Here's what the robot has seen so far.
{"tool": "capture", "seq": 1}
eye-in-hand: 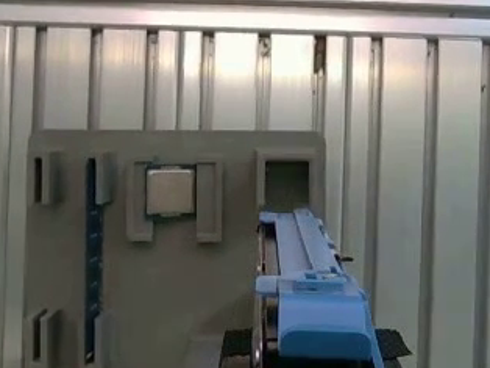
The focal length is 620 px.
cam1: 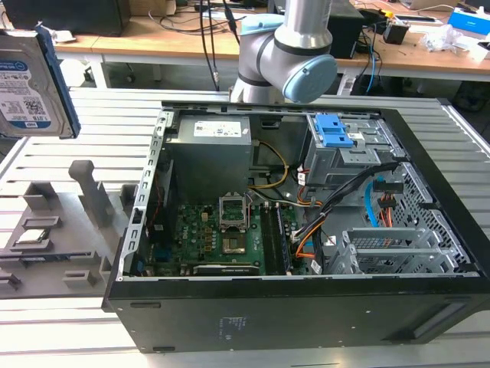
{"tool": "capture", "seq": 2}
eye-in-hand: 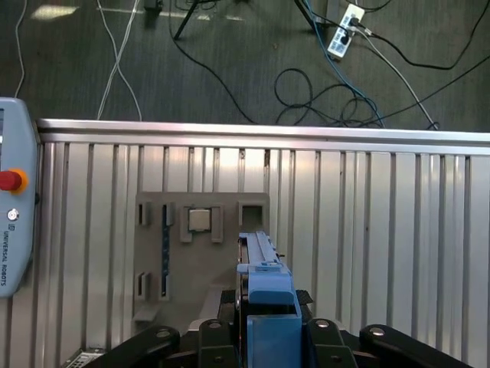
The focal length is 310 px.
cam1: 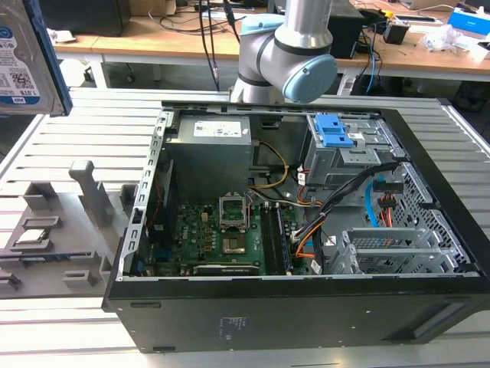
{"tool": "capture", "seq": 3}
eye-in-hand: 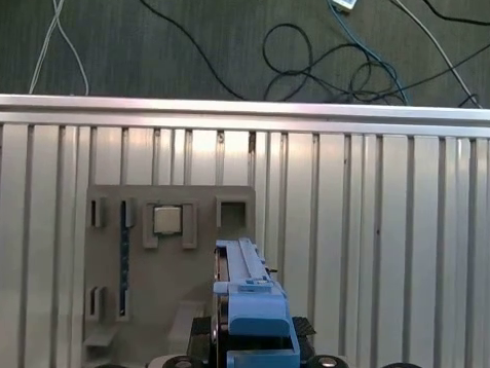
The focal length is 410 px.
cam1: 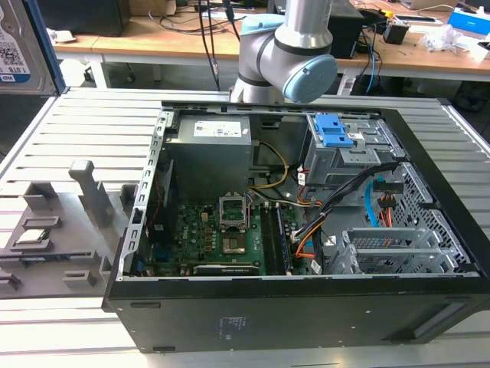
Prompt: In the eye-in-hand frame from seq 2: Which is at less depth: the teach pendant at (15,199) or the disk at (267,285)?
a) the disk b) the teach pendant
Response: a)

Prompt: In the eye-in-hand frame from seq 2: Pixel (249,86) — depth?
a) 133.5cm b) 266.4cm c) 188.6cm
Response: a)

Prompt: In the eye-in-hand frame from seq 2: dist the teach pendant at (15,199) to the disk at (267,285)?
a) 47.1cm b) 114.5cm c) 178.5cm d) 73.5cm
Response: a)

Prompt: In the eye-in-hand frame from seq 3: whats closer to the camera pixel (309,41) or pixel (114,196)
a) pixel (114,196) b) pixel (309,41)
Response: a)

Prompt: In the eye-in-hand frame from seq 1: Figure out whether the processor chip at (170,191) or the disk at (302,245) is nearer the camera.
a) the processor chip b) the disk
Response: b)

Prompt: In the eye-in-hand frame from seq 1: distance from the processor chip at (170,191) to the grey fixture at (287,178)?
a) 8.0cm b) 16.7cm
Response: a)

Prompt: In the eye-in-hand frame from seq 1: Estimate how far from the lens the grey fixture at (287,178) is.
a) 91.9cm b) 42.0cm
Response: b)

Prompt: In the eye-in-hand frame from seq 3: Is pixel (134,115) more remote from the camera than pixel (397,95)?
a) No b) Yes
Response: a)

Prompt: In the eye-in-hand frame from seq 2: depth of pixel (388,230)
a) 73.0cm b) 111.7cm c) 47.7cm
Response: c)

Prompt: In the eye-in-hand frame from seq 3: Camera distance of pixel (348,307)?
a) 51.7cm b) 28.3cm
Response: a)

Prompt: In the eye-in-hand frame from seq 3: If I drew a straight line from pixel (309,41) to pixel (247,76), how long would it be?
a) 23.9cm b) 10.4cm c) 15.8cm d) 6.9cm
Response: a)

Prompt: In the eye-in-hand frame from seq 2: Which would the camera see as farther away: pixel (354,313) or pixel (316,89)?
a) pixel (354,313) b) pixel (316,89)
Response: b)

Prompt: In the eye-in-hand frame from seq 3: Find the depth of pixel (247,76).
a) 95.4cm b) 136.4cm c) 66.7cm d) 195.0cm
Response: b)

